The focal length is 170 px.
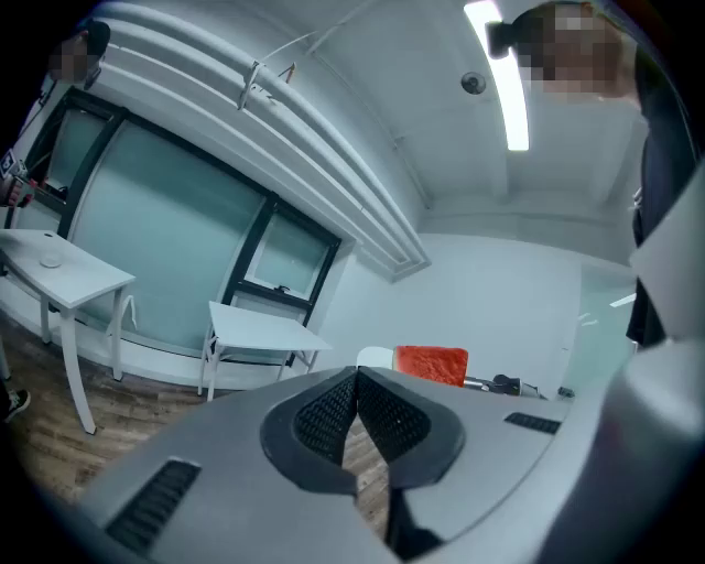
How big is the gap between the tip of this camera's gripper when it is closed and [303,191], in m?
1.512

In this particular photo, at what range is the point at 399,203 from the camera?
2108 mm

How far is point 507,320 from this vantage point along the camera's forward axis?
1.374m

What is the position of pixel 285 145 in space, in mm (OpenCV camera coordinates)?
(-517, -1034, 1001)

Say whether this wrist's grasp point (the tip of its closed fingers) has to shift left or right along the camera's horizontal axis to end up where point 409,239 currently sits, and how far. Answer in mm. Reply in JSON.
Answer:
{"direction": "right", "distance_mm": 652}

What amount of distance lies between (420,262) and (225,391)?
267.0 centimetres

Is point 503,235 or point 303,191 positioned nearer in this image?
point 303,191

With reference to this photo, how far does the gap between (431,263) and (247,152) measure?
2334mm

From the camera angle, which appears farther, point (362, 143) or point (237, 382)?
point (362, 143)

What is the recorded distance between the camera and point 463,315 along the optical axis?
1.690 m

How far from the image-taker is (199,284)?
3.647ft

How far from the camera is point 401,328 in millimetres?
2095

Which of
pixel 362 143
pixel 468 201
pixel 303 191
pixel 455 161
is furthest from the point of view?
pixel 468 201

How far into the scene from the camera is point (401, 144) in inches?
71.83

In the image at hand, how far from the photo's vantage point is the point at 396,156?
1.881 meters

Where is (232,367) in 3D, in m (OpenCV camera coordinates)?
(-1.153, 0.815, 1.277)

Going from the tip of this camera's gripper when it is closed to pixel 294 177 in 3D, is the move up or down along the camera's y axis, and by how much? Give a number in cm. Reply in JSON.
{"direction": "up", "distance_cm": 92.3}

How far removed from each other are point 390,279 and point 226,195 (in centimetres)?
222.5

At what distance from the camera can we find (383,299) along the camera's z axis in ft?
7.882

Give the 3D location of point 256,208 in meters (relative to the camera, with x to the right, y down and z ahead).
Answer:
(-0.901, -0.676, 1.330)

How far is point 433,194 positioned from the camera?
8.236 feet

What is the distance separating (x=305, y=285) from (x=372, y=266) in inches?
34.36

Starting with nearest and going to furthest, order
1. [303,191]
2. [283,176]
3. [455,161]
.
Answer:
[283,176], [303,191], [455,161]

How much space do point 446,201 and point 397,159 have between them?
3.578ft

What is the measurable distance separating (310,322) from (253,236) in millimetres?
1084

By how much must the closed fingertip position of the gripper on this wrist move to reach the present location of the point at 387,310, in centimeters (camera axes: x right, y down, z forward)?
(46.7, 35.0, 222.4)
